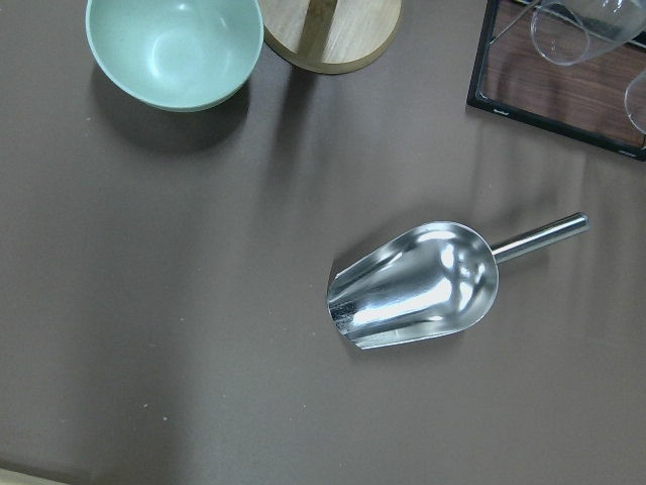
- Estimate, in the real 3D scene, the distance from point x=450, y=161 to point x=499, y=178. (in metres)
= 0.053
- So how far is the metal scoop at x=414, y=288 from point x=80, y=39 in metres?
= 0.362
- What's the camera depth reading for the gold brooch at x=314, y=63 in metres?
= Gold brooch not found.
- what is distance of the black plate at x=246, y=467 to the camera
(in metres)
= Not found.
